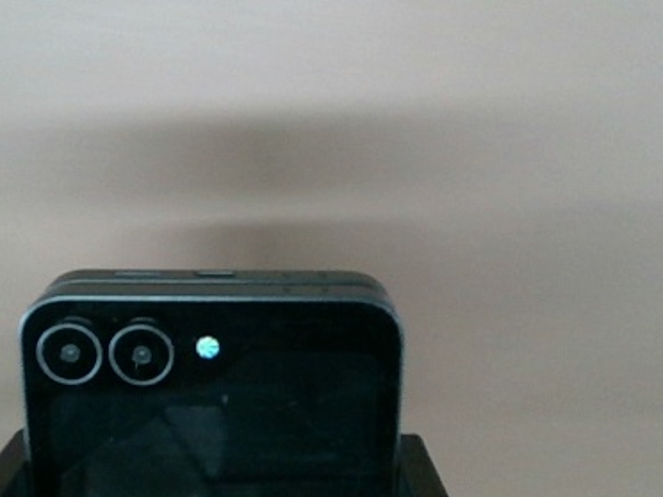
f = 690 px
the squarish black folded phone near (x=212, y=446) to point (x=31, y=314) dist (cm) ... 4.2
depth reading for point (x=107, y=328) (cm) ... 12.4
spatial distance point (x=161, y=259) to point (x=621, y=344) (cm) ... 18.5
